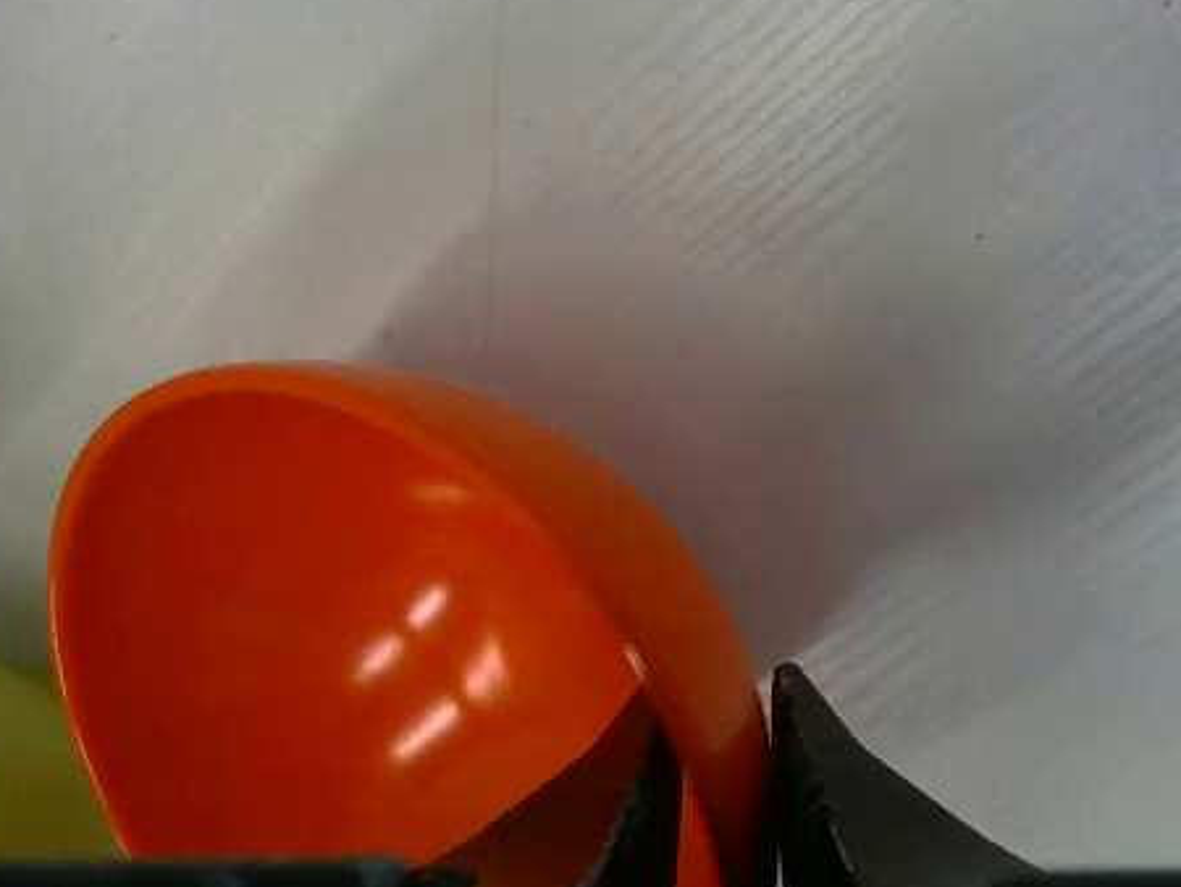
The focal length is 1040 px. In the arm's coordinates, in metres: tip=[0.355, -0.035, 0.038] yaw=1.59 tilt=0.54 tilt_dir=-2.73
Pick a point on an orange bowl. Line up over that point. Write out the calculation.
Orange bowl: pixel (355, 604)
Going straight down, the gripper lands at: (771, 584)
Gap right in the picture ≈ -0.070 m
Gap up in the picture ≈ -0.004 m
Picture right, in the arm's axes = (cos(yaw), sin(yaw)) = (cos(1.59), sin(1.59)) = (-0.019, 1.000)
Picture up, in the arm's axes = (-sin(yaw), cos(yaw)) = (-1.000, -0.019)
Move = gap right * picture right + gap up * picture up = -0.070 * (-0.019, 1.000) + (-0.004) * (-1.000, -0.019) = (0.005, -0.070) m
New position = tip + move = (0.355, -0.035) + (0.005, -0.070) = (0.360, -0.105) m
Length of the move = sqrt(0.005^2 + (-0.070)^2) = 0.070 m
Lined up already (within 0.02 m)? 0.070 >= 0.02, so no
